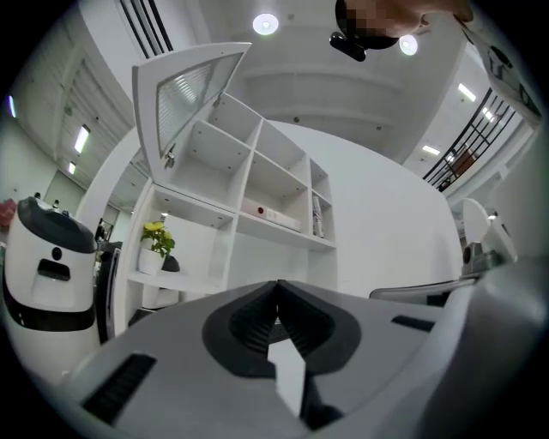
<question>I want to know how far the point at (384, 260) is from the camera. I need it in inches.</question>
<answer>36.4 in.</answer>
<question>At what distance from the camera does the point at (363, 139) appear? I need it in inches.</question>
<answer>159.6 in.</answer>
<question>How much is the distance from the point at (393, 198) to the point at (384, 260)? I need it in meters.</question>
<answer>0.731 m.</answer>
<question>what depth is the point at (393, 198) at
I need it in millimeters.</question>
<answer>1151 mm.</answer>
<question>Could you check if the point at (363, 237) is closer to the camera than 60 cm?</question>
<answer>Nope.</answer>
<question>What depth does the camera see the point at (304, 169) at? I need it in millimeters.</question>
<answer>859 mm.</answer>
